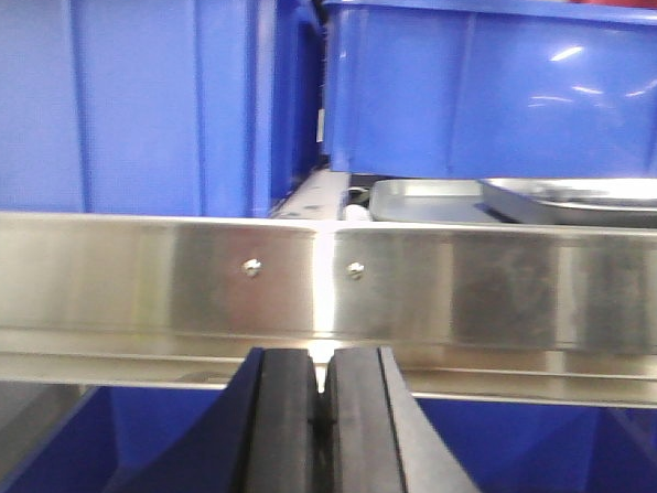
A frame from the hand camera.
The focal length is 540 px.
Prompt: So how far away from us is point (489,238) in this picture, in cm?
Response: 28.8 centimetres.

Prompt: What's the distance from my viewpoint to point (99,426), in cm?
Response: 85.3 centimetres.

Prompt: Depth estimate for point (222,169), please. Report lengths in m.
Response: 0.318 metres.

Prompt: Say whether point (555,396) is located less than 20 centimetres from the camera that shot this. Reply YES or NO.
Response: NO.

